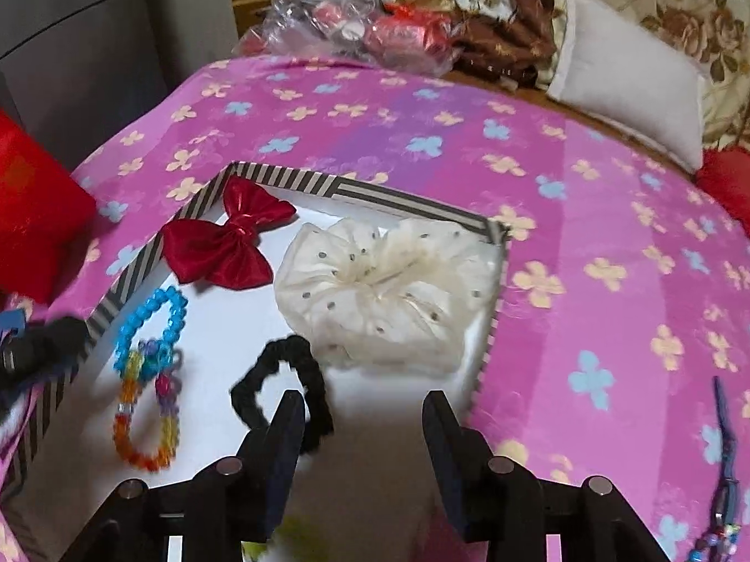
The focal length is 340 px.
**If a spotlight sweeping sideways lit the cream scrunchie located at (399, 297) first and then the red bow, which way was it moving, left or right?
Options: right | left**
left

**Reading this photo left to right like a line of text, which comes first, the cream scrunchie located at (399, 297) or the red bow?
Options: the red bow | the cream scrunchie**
the red bow

